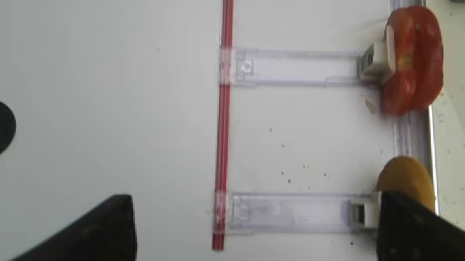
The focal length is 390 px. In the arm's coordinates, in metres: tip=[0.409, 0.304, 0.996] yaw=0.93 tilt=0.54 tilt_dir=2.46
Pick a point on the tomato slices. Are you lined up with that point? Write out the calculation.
Tomato slices: at (414, 57)
Spot straight below the gripper: (248, 203)
Error right in the image ≈ 0.135 m
Error up in the image ≈ 0.115 m
Image right, in the arm's axes = (cos(yaw), sin(yaw)) = (cos(0.93), sin(0.93)) = (0.598, 0.802)
Image up, in the arm's axes = (-sin(yaw), cos(yaw)) = (-0.802, 0.598)
Move = error right × image right + error up × image up = 0.135 × (0.598, 0.802) + 0.115 × (-0.802, 0.598) = (-0.012, 0.177) m
New position = tip + move = (0.409, 0.304) + (-0.012, 0.177) = (0.397, 0.481) m
Distance to move = √((-0.012)² + 0.177²) = 0.177 m
Lined up (within 0.02 m)? 0.177 ≥ 0.02, so no
